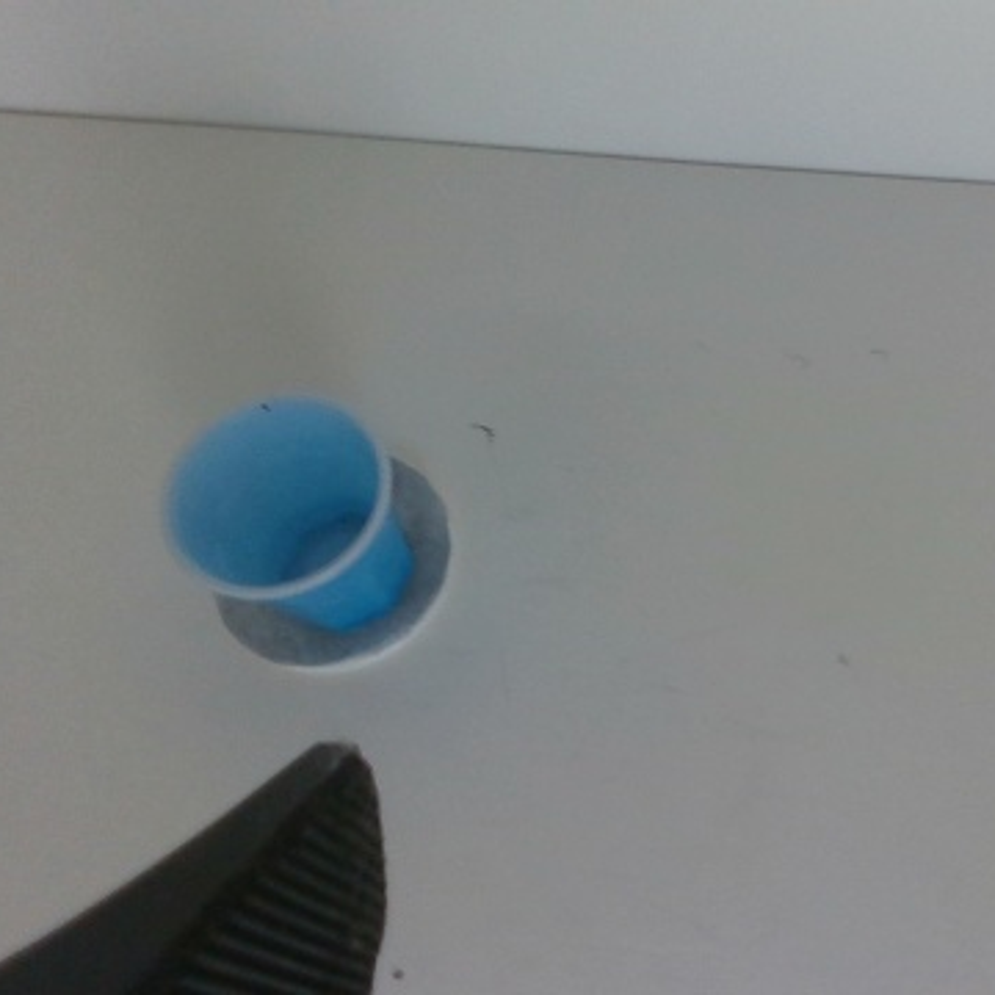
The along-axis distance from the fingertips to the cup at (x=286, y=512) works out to 31.8cm.
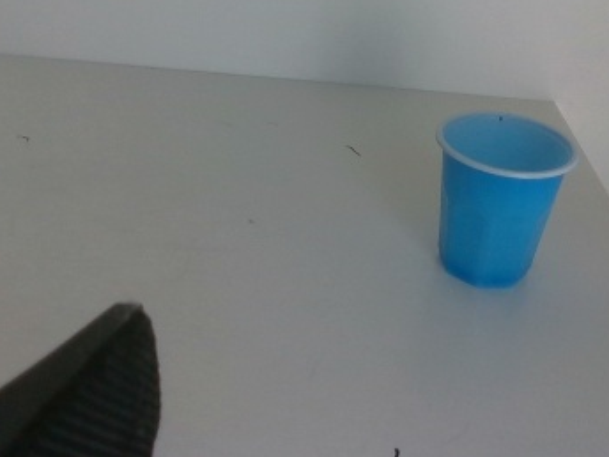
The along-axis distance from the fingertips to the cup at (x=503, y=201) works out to 25.1cm.
